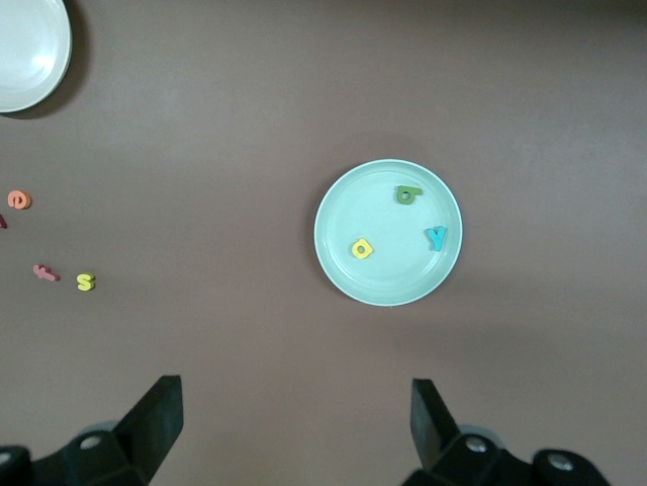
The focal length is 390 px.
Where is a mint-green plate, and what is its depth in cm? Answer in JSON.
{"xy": [360, 208], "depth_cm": 53.7}
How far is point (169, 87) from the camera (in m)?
0.520
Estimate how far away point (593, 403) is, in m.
0.586
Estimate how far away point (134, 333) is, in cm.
58.0
